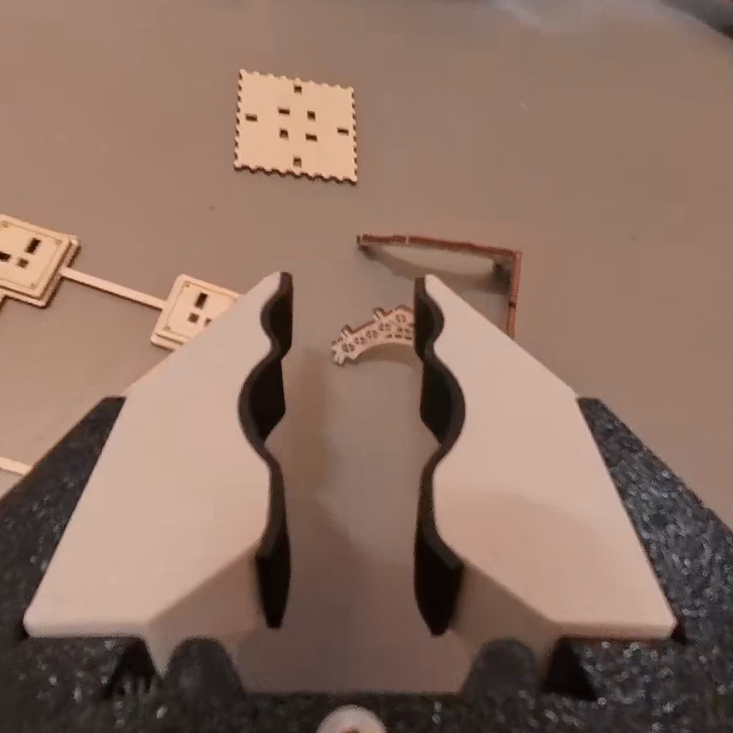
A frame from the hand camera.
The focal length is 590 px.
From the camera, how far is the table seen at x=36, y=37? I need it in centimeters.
21 cm

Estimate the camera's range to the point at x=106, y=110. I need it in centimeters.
21 cm

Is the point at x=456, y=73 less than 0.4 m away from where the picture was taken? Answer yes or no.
yes

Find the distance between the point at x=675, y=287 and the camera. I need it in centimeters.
25 cm

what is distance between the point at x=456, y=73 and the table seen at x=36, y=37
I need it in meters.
0.17 m

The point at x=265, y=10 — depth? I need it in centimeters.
24 cm

